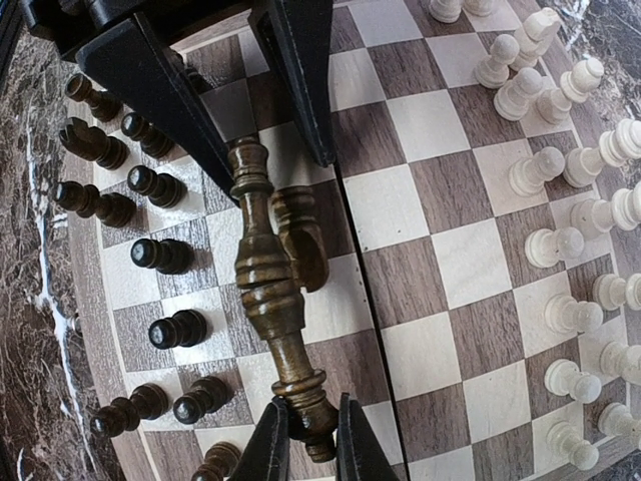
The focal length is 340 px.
**What depth does the camera see pixel x=185, y=261 at?**
Roughly 0.140 m.

**Distance from camera to pixel x=247, y=418 minus distance to pixel x=217, y=136: what is it?**
Roughly 0.028 m.

**Is the separation between pixel x=556, y=241 and the camera under 0.056 m? (yes/no)**
no

**Of pixel x=122, y=76 and pixel x=601, y=340, which lies nearer to the camera?**
Pixel x=122, y=76, I think.

**If I'm looking through this camera, how far away is pixel x=443, y=41?**
Estimated at 0.140 m.

**Pixel x=556, y=241 is how far from pixel x=185, y=261?**
About 0.149 m.

